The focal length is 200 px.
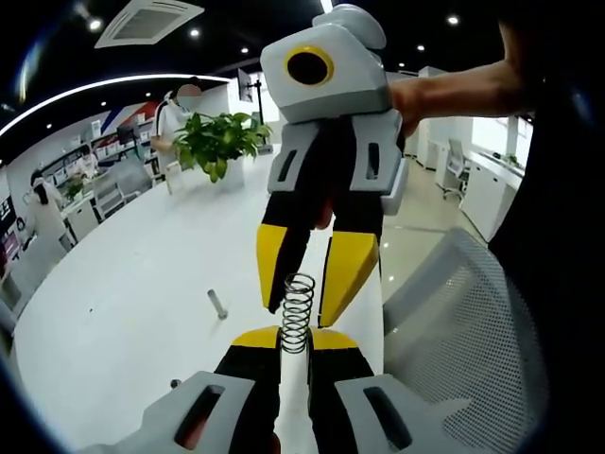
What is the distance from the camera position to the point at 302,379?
0.659ft

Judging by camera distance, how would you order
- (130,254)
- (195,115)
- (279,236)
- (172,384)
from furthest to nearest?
(195,115), (130,254), (172,384), (279,236)

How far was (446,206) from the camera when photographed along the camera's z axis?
2240mm

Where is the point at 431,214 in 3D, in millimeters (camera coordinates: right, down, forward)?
(1670, -269, 2082)

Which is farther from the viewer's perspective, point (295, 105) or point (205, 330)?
point (205, 330)

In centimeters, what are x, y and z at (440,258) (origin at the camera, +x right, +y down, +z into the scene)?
(18.4, 2.9, 20.8)

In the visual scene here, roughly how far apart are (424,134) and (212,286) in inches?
193.46

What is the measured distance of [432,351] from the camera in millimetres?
189

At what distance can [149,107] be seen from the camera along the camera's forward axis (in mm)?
3810

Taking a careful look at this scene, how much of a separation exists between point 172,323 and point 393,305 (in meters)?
0.362

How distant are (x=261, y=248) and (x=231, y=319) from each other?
225 millimetres

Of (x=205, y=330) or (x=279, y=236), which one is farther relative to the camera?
(x=205, y=330)

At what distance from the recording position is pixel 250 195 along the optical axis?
0.694 metres

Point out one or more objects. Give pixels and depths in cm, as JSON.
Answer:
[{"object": "spring", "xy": [298, 313], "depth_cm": 9.8}]

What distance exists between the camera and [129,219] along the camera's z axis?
63.5cm

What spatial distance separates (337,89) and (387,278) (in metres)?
1.473

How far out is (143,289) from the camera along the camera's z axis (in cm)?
32.4

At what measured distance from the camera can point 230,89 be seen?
4698 mm
